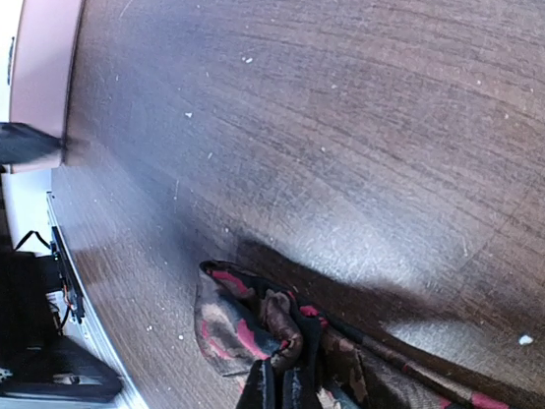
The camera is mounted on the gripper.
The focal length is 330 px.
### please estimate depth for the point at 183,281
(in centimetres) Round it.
18 centimetres from the camera.

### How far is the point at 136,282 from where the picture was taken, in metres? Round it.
Its depth is about 0.23 metres.

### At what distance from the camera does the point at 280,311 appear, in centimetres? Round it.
10 centimetres or so.

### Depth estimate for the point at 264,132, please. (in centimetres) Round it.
About 12 centimetres from the camera.

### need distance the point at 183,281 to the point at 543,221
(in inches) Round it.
About 7 inches.

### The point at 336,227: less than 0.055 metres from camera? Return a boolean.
false

